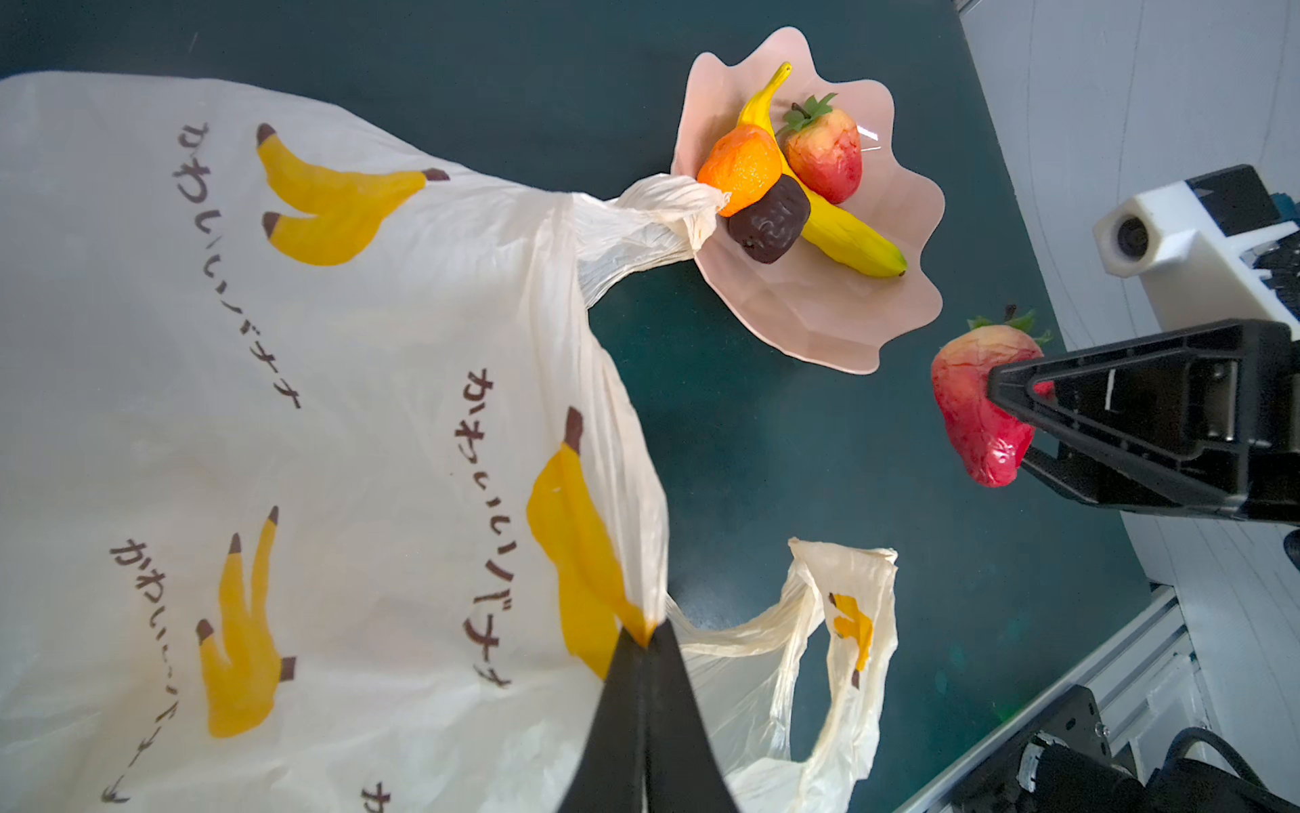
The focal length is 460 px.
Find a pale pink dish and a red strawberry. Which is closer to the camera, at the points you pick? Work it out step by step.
Pale pink dish: pixel (828, 314), depth ≈ 37.2 cm
Red strawberry: pixel (990, 438), depth ≈ 20.3 cm
Depths: 20.3 < 37.2
Answer: red strawberry
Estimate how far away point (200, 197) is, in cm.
12.9
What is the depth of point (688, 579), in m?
0.323
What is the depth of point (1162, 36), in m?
0.461
